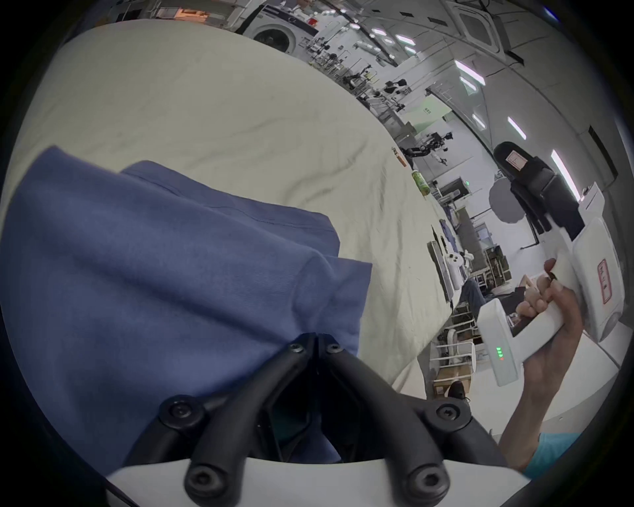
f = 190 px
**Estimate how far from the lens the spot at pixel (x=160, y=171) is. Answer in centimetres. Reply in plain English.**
From the lens, the spot at pixel (x=160, y=171) is about 8.7 cm away.

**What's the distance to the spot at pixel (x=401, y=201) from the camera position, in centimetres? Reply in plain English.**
The spot at pixel (x=401, y=201) appears at a camera distance of 39.2 cm.

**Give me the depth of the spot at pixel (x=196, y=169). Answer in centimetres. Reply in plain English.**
The camera is separated from the spot at pixel (x=196, y=169) by 10.8 cm.

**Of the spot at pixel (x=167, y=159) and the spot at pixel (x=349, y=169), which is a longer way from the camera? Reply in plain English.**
Looking at the spot at pixel (x=167, y=159) and the spot at pixel (x=349, y=169), the one further back is the spot at pixel (x=349, y=169).

